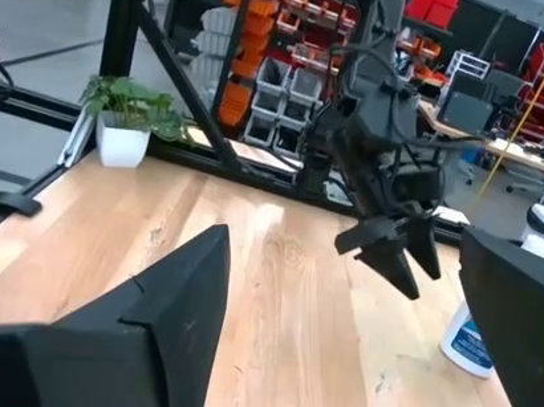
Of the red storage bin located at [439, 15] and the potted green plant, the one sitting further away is the red storage bin.
